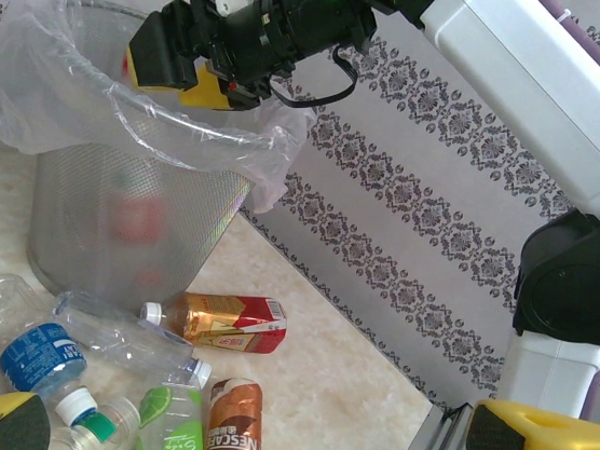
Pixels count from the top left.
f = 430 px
- Scanning the camera image from right to left, does the green-labelled bottle at column 166, row 442 show up later than the gripper?
- Yes.
- If you cut the photo in half but wanted to keep the green-labelled bottle at column 166, row 442, which half would you keep, right or left?
- Left.
